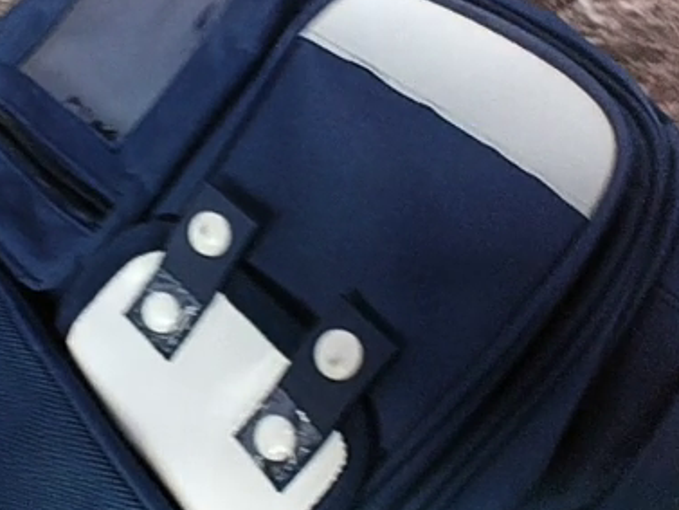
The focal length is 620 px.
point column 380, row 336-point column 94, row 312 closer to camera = point column 380, row 336
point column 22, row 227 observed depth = 0.23 m
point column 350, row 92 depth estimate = 0.19 m
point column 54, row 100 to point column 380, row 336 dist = 0.17 m
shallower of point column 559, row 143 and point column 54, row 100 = point column 559, row 143
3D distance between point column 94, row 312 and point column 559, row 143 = 0.16 m
